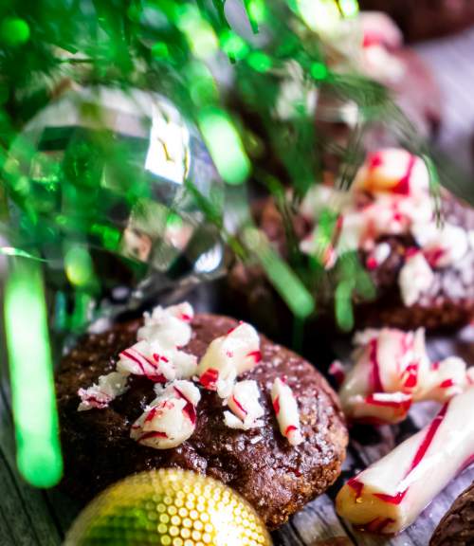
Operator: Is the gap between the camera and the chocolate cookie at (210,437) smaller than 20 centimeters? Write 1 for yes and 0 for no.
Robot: 0
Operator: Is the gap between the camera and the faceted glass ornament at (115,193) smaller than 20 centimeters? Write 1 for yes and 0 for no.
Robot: 0
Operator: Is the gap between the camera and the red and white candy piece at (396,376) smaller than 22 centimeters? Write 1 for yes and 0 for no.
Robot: 0
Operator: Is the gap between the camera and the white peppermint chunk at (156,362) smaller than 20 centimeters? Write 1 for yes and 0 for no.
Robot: 0
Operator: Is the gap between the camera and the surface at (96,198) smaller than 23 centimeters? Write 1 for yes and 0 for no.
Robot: 0
